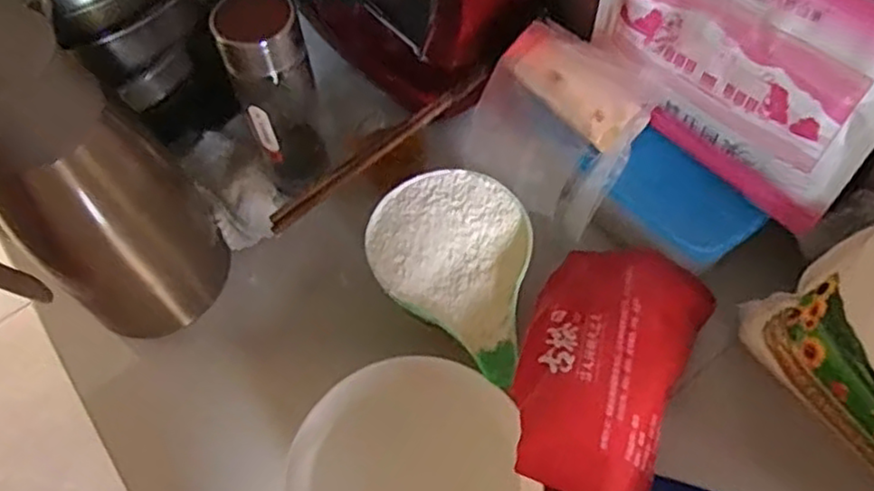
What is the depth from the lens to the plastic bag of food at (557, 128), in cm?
57.5
